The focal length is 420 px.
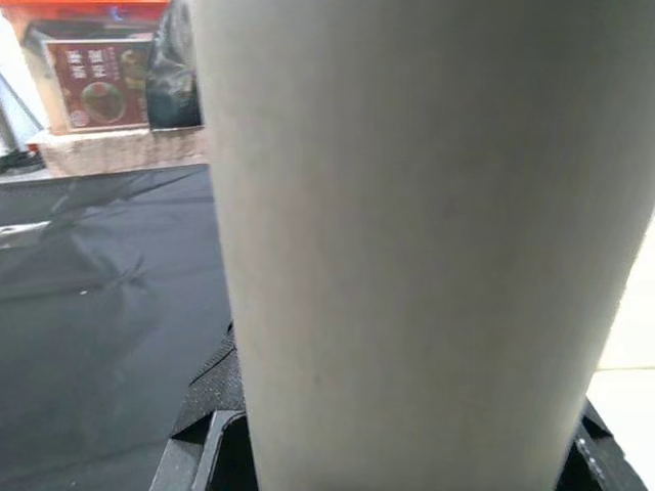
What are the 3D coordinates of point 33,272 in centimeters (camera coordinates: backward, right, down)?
(-41.0, -29.4, 3.1)

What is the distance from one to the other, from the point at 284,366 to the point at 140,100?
1024 mm

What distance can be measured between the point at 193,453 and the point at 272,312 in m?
0.028

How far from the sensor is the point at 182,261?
16.40 inches

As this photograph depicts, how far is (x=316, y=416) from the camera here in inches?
2.10

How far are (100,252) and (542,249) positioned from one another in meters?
0.478

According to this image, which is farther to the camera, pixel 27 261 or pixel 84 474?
pixel 27 261

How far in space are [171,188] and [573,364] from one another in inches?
23.87

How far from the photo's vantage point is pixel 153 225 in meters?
0.491

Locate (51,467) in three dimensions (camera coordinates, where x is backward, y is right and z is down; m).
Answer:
(-0.229, -0.154, 0.126)

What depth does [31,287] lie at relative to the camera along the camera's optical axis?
38.5 cm

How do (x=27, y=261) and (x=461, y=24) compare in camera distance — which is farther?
(x=27, y=261)

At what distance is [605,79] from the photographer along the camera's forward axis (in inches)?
1.38

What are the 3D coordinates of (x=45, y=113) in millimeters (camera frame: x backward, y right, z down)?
(-893, -615, -279)

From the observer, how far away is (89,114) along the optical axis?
0.912m

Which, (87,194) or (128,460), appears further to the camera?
(87,194)

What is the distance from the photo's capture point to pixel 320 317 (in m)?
0.047

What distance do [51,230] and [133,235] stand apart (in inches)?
4.34

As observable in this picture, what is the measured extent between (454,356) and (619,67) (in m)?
0.032

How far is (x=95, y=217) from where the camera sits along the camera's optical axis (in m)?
0.517

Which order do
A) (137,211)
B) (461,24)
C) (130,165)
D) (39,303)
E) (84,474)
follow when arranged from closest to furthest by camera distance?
(461,24)
(84,474)
(39,303)
(137,211)
(130,165)

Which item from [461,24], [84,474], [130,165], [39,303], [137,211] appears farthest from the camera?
[130,165]

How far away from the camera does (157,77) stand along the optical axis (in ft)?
2.969
